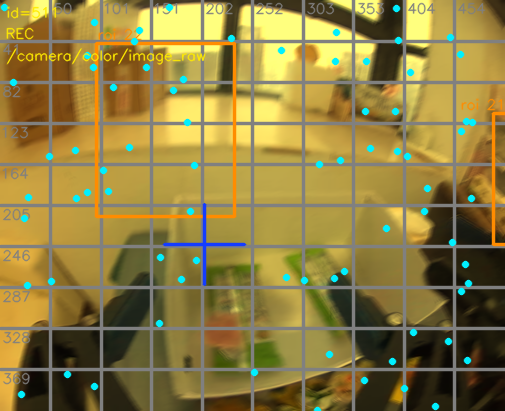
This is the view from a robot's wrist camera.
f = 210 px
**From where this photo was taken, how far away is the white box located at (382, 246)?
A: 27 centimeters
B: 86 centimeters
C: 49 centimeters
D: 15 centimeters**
A

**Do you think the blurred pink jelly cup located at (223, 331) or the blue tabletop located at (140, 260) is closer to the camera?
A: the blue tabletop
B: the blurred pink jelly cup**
B

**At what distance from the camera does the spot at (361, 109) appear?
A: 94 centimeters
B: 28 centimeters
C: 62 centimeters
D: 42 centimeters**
C

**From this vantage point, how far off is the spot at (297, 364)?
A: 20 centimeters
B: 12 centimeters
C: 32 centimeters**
A

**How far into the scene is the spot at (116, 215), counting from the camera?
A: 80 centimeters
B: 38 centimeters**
B

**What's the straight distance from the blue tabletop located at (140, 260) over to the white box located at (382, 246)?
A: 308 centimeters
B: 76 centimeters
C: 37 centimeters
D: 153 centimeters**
C

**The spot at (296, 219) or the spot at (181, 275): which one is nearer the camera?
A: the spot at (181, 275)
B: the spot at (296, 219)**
A

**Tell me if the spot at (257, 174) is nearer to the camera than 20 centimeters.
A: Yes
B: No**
B

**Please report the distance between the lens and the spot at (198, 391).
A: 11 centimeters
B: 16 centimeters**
B

